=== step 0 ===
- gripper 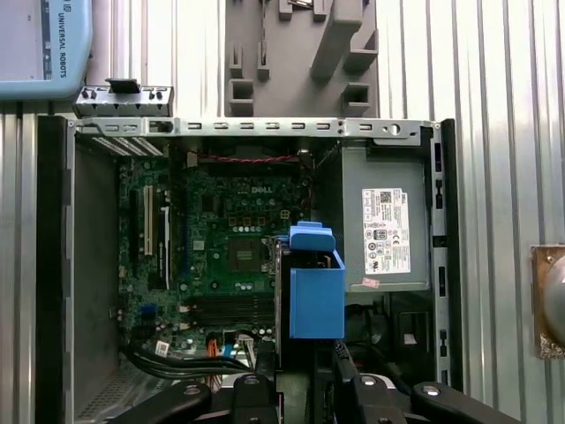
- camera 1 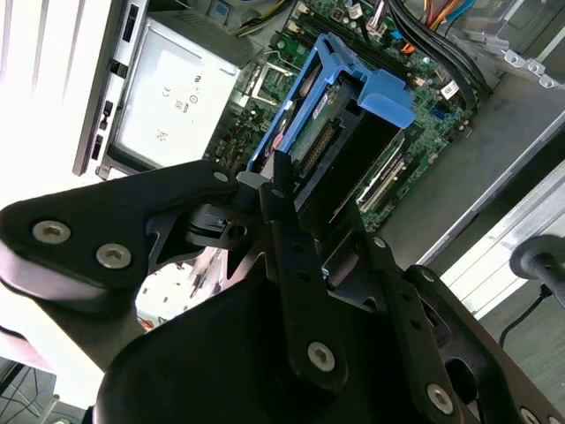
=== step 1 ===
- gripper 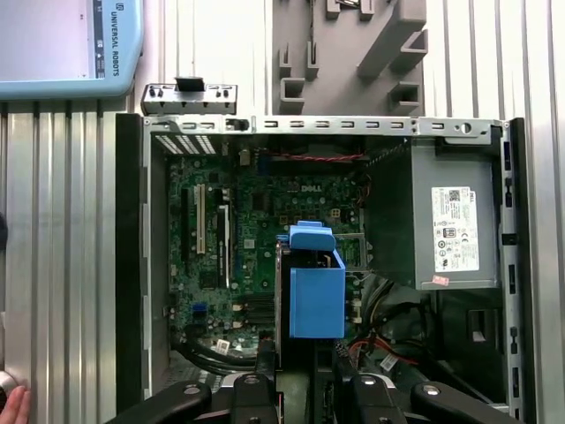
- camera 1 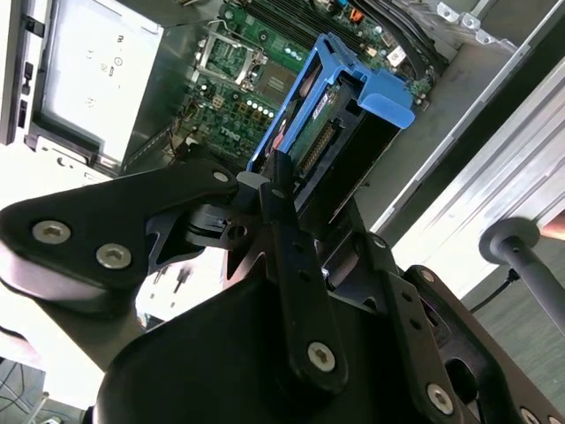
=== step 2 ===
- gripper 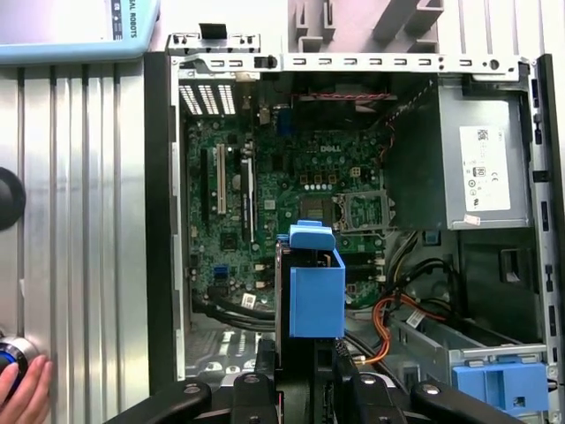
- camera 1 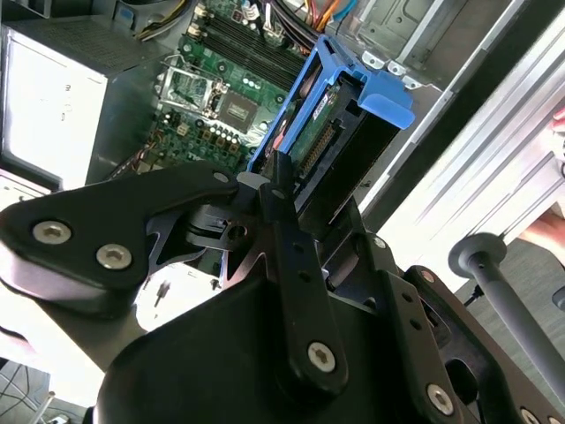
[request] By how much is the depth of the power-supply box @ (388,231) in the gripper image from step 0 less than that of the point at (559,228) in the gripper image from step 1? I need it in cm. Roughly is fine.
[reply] 18 centimetres.
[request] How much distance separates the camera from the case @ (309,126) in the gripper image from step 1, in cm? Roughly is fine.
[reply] 30 centimetres.
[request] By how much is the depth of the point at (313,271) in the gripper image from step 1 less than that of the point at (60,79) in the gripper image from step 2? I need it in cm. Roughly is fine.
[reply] 32 centimetres.
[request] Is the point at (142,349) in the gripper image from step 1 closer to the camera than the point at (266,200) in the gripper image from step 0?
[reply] Yes.
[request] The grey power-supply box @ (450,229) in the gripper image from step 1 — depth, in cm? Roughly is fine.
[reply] 32 centimetres.
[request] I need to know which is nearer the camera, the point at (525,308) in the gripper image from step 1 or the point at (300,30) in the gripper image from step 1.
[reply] The point at (525,308) in the gripper image from step 1.
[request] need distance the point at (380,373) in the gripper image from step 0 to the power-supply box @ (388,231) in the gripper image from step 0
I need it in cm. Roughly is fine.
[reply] 19 centimetres.
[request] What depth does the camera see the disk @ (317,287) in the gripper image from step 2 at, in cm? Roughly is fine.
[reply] 12 centimetres.
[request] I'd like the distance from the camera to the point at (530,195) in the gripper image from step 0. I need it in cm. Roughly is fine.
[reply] 50 centimetres.
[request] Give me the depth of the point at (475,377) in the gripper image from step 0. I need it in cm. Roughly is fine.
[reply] 48 centimetres.
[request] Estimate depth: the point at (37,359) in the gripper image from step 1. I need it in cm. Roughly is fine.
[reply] 44 centimetres.
